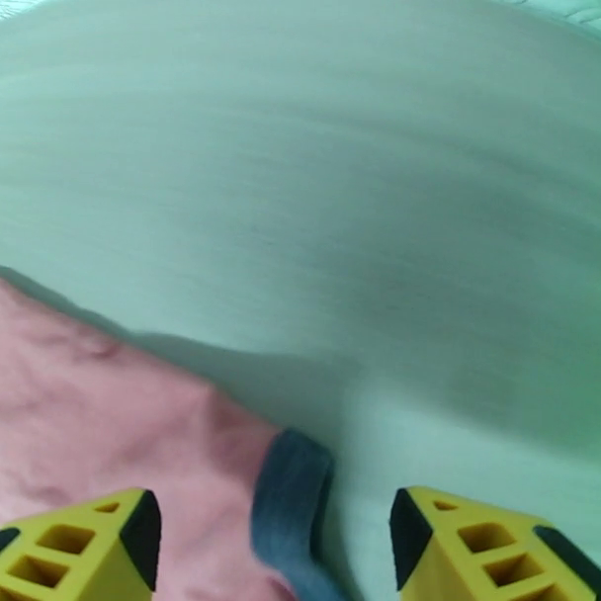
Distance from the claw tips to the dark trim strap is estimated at 0.03 m.
